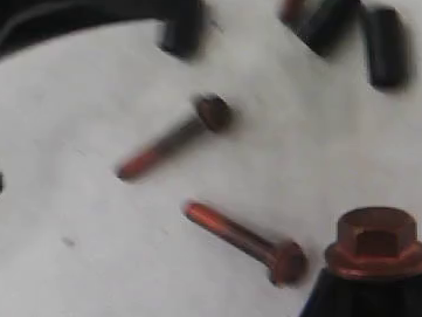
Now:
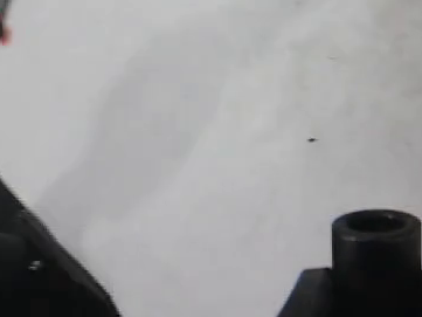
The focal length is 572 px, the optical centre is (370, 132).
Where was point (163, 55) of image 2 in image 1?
out of view
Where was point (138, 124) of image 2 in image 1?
out of view
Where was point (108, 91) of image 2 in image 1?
out of view
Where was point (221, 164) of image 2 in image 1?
out of view
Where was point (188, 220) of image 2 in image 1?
out of view
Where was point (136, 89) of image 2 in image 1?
out of view
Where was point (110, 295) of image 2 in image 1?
out of view
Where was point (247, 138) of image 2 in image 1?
out of view
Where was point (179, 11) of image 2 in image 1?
out of view
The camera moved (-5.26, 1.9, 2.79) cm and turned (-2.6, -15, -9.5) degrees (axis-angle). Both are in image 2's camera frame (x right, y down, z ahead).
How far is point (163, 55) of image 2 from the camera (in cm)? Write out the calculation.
Same point in image 1: out of view, so can't triangulate
Estimated depth ≈ 43.6 cm
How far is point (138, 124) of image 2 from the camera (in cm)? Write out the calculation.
Same point in image 1: out of view, so can't triangulate
Estimated depth ≈ 43.1 cm
